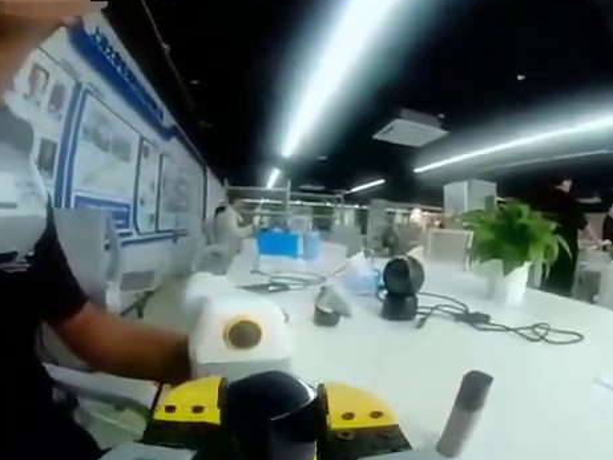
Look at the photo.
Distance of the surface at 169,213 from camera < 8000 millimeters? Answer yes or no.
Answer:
yes
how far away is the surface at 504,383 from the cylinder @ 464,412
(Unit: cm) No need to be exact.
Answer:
19 centimeters
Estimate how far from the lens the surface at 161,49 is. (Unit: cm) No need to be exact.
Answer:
212 centimeters
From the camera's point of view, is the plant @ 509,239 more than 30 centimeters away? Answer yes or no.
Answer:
yes
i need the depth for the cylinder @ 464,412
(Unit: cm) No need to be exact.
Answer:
17 centimeters
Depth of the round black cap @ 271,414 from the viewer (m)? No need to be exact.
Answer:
0.08 meters
